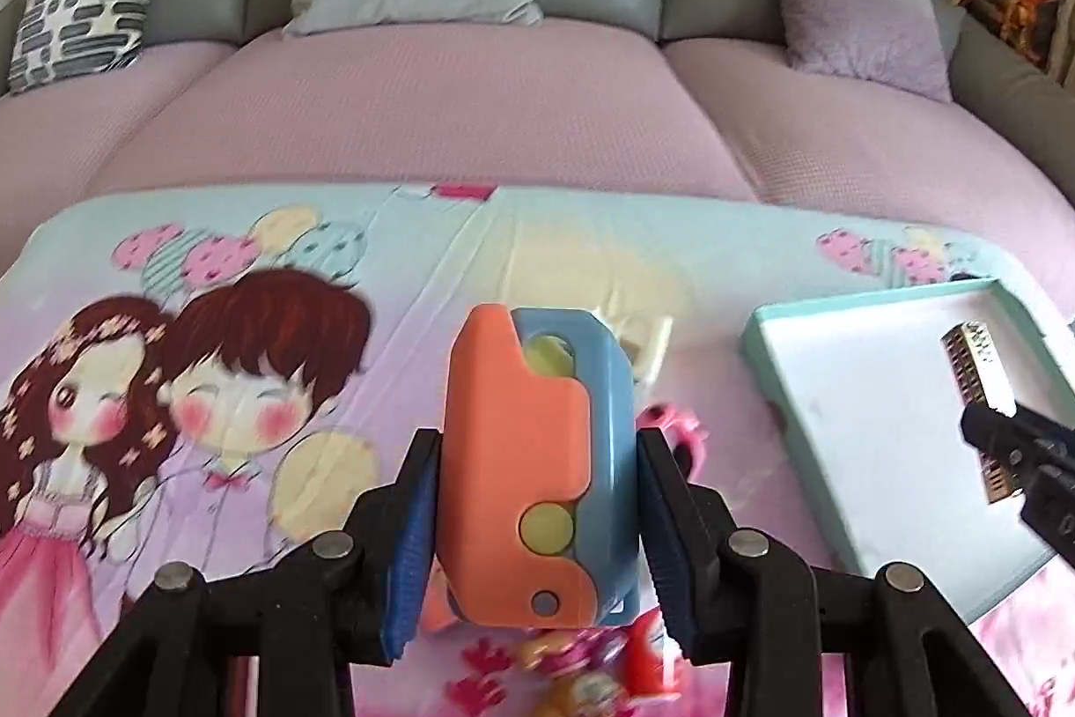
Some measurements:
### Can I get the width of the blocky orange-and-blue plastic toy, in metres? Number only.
0.038

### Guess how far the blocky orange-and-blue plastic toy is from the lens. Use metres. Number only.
0.098

